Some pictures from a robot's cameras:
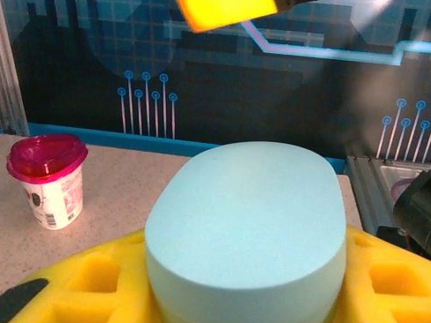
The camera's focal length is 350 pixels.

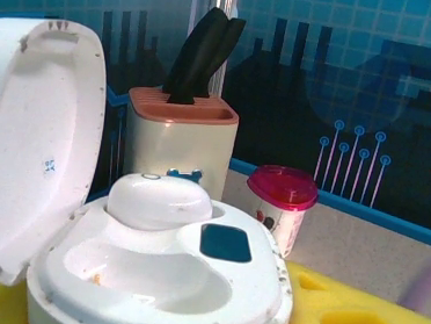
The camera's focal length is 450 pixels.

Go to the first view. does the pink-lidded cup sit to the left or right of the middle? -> Left
